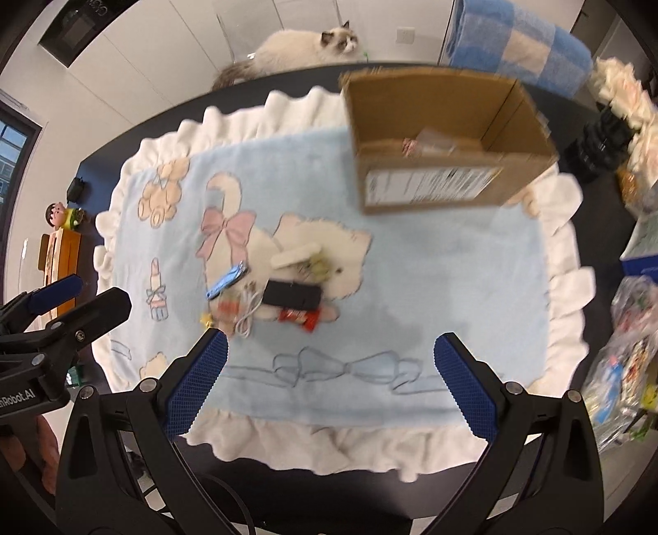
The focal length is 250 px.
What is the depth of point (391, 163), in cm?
17.8
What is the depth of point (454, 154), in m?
0.164
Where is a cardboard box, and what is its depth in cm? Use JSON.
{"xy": [487, 114], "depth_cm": 22.9}
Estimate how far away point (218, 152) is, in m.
0.349
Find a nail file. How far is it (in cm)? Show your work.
Position in the image: (298, 255)
Opposite edges: (270, 264), (320, 247)
Span in the image = √((320 − 270)² + (264 − 247)²) = 53 px
Real span ≈ 6.5 cm
Distance = focal length × real span ÷ span in the image = 250 × 6.5 ÷ 53 = 30.7 cm
